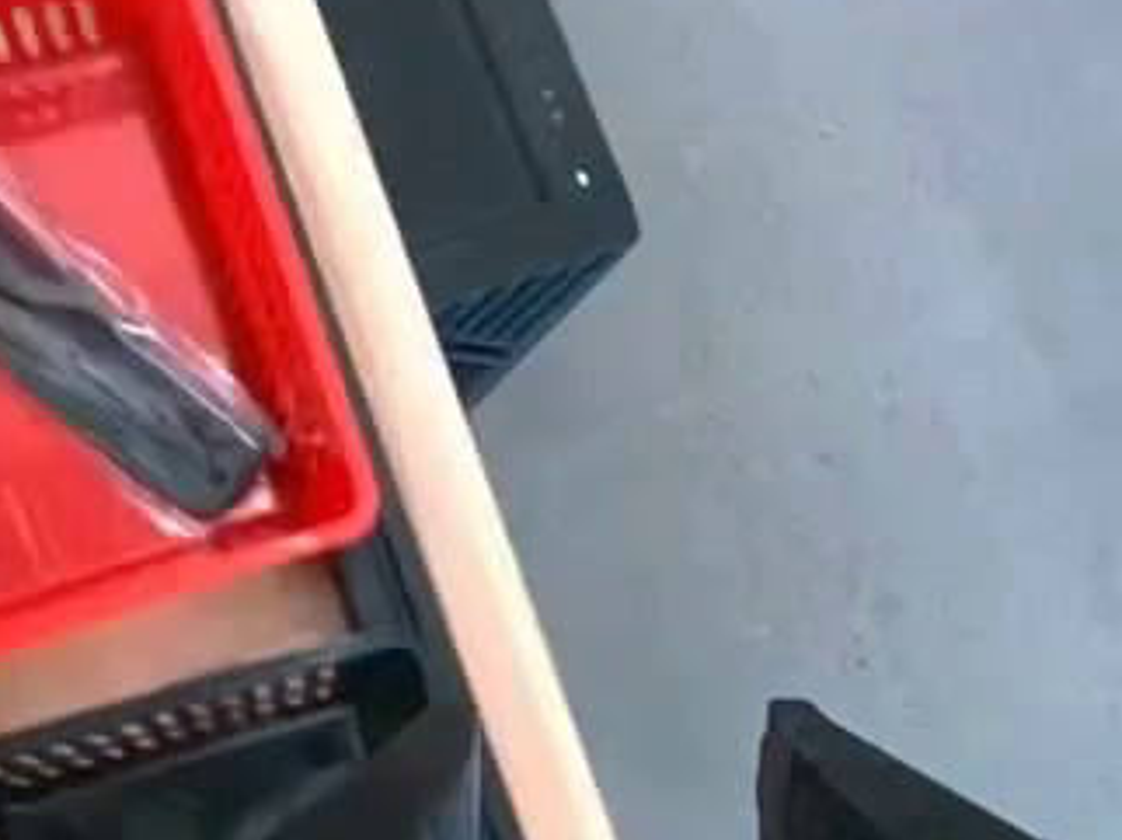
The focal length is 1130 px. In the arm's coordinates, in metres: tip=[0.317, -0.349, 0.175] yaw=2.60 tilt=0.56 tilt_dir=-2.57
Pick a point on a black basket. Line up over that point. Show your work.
Black basket: at (109, 820)
Where the gripper would land: (360, 725)
Gap right in the image ~ -0.058 m
Gap up in the image ~ -0.022 m
Image right, in the arm's axes = (cos(yaw), sin(yaw)) = (cos(2.60), sin(2.60)) = (-0.857, 0.516)
Image up, in the arm's axes = (-sin(yaw), cos(yaw)) = (-0.516, -0.857)
Move = gap right * image right + gap up * image up = -0.058 * (-0.857, 0.516) + (-0.022) * (-0.516, -0.857) = (0.061, -0.011) m
New position = tip + move = (0.317, -0.349) + (0.061, -0.011) = (0.378, -0.360) m
Distance to move = sqrt(0.061**2 + (-0.011)**2) = 0.062 m
Lined up before the move (within 0.02 m)? 0.062 >= 0.02, so no
